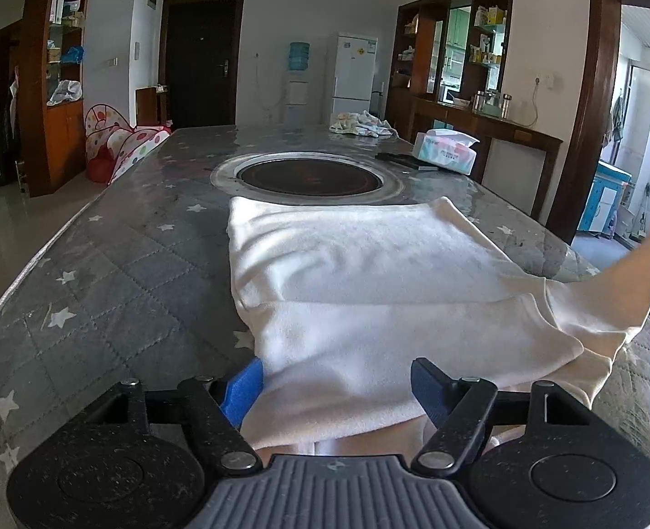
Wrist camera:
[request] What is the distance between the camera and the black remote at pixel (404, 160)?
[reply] 66.2 centimetres
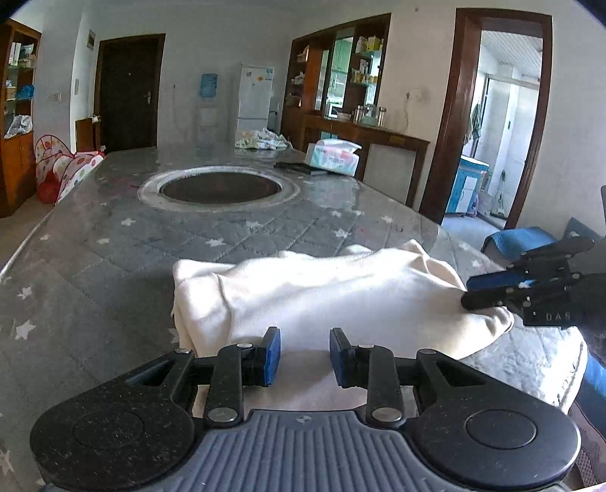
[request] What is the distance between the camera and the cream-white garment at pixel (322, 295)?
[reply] 21.2 centimetres
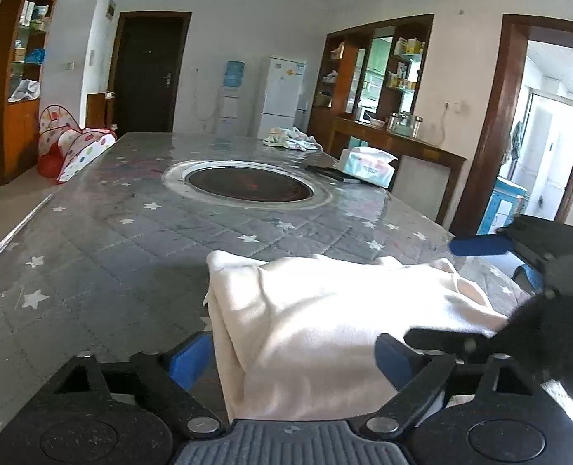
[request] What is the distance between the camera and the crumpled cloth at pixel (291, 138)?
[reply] 103.0 centimetres
